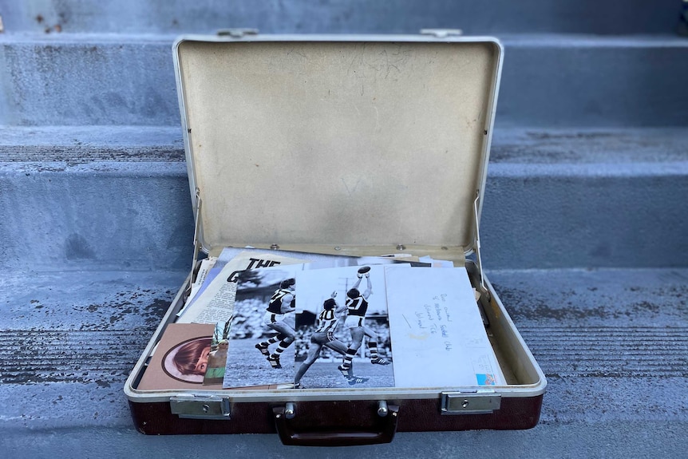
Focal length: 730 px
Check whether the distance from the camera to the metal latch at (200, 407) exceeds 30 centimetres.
yes

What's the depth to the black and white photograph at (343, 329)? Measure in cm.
Estimated at 85 centimetres.

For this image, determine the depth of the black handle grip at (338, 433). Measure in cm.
About 75 centimetres.

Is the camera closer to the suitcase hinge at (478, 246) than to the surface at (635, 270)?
yes

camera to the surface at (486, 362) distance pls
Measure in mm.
It's roughly 805 millimetres from the lens.

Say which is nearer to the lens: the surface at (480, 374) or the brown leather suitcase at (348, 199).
It's the surface at (480, 374).

